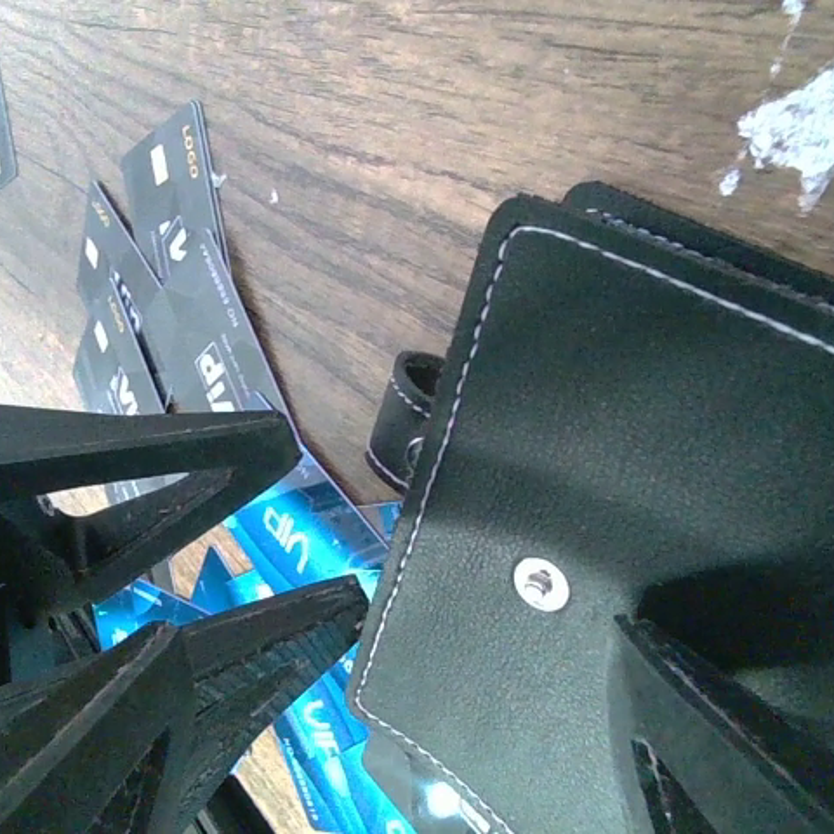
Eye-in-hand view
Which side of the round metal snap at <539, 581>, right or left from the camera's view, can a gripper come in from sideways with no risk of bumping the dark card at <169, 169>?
right
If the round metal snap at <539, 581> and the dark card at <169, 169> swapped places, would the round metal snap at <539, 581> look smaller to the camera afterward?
yes
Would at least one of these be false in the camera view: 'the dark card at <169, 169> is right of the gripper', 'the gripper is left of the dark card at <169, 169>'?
yes
